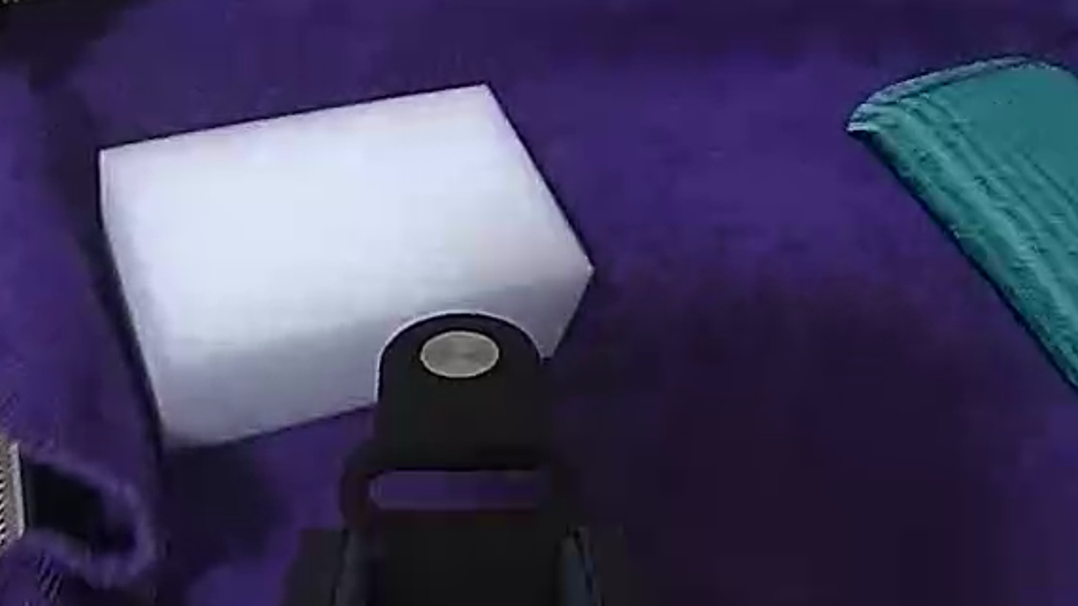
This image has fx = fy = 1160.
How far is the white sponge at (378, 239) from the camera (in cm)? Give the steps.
Actual size: about 8.2 cm
Endpoints: (125, 306), (553, 194)
Size in pixels = sqrt((553 - 125)^2 + (306 - 194)^2) = 442 px
Distance from the camera = focal length * actual size / size in pixels = 1160 * 8.2 / 442 = 21.5 cm
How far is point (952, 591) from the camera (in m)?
0.213
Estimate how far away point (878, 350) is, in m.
0.251
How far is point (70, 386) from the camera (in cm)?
17.8
